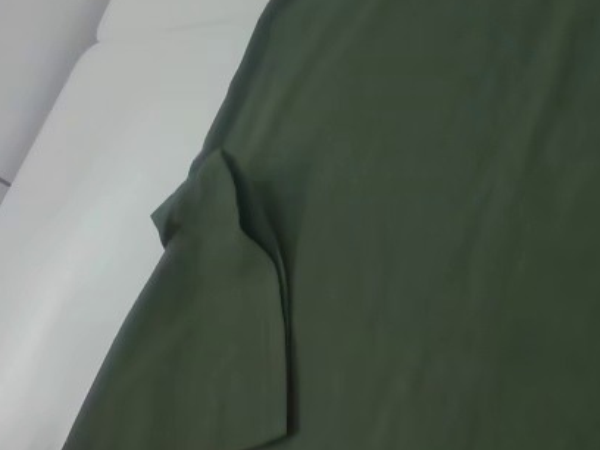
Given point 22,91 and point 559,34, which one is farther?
point 22,91

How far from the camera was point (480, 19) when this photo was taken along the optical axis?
1.539 feet

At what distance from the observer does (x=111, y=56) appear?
81.5 centimetres

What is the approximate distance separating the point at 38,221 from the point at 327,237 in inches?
14.76

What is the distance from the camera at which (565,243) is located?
363mm

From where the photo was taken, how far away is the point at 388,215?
443 millimetres

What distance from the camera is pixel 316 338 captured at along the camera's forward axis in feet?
1.432

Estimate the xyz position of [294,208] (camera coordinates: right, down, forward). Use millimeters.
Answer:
(-3, -9, 500)

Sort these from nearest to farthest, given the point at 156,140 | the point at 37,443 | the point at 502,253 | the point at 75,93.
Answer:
the point at 502,253, the point at 37,443, the point at 156,140, the point at 75,93

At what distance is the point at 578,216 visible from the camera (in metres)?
0.366

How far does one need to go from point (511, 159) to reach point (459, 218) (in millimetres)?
34

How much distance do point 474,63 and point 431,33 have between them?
0.046 metres

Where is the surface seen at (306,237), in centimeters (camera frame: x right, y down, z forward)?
(0.4, 0.7, 48.1)

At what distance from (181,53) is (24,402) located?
0.294m

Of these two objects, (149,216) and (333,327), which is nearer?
(333,327)

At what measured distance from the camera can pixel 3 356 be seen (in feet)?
2.248

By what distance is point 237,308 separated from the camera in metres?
0.488

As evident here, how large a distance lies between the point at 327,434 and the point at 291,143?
0.647ft

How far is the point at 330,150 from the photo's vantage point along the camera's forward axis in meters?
0.504

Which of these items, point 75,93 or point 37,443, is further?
point 75,93

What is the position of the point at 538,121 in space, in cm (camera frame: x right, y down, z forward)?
(10.6, -4.6, 40.6)

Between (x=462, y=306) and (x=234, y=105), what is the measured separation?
271 mm

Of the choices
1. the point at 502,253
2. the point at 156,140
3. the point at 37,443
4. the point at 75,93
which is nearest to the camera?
the point at 502,253
